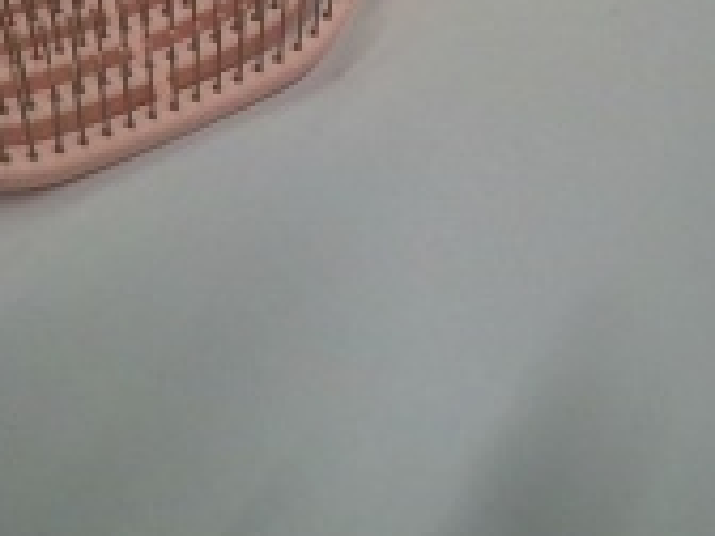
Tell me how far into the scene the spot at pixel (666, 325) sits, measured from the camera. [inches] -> 6.8 in
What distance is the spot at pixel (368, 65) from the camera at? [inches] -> 8.0 in
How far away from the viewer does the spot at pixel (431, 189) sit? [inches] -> 7.3 in
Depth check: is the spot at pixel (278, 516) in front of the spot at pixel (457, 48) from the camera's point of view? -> yes
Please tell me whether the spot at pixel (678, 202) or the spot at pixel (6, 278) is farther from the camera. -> the spot at pixel (678, 202)
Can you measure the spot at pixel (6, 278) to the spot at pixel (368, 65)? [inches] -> 3.5 in
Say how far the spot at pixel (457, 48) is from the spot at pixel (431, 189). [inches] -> 1.7 in
